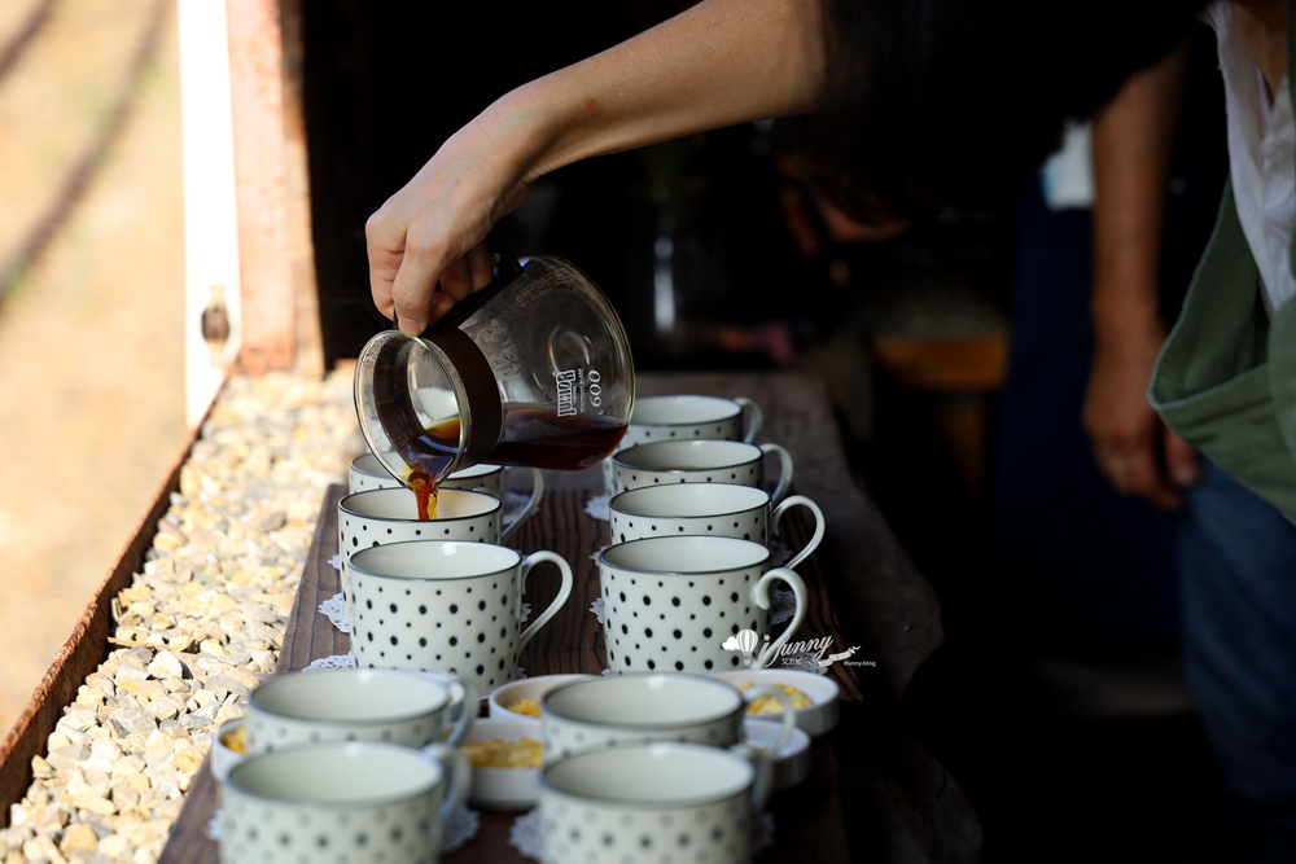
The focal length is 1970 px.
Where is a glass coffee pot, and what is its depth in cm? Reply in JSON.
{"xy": [500, 380], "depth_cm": 100.6}
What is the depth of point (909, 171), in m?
0.796
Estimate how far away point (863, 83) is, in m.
0.769
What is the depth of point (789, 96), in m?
0.914
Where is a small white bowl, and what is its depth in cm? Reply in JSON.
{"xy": [802, 683], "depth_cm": 81.8}
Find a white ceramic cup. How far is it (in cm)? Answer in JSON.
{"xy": [649, 714], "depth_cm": 76.4}
